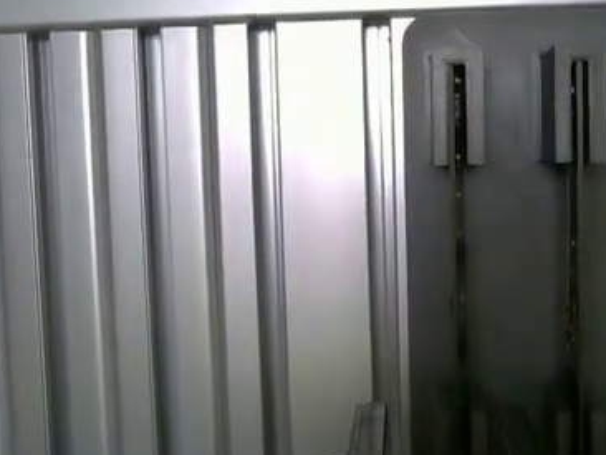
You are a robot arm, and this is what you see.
Estimate depth: the ram at pixel 457,272.
[A] 30.4 centimetres
[B] 21.2 centimetres
B
How far apart are the point at 91,335 and the ribbed metal counter at pixel 58,272 in real space, point to point?
2.6 centimetres
depth from camera for the point at 292,278
[A] 79.3 centimetres
[B] 23.7 centimetres
[C] 43.3 centimetres
B
Tell me how far into the scene the ribbed metal counter at pixel 58,272 sits, measured from the camera.
[A] 53.1 centimetres
[B] 25.2 centimetres
[C] 111.8 centimetres
B
Need depth of the point at 267,237 from the camera.
[A] 11.6 centimetres
[B] 24.0 centimetres
B
So how far away from us is the point at 62,68 in this picture?
[A] 87.6 centimetres
[B] 24.3 centimetres
[C] 46.1 centimetres
[D] 166.4 centimetres
B
nearer the camera? the point at 605,414 or the point at 91,335
[A] the point at 605,414
[B] the point at 91,335
A
Would you say the point at 118,445 lies more than 53 centimetres from where the camera is?
[A] Yes
[B] No
B
